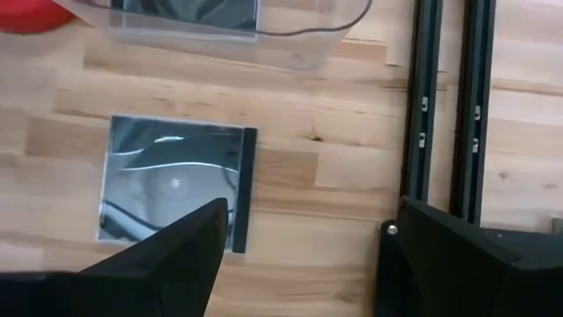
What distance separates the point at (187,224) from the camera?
3.1 inches

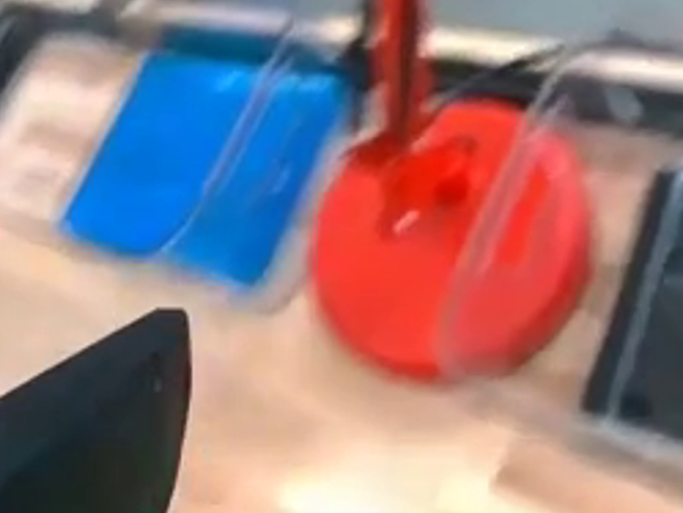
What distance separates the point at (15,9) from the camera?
29.3 inches

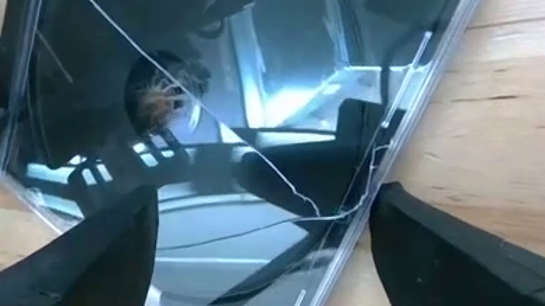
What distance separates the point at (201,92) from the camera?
4.5 inches

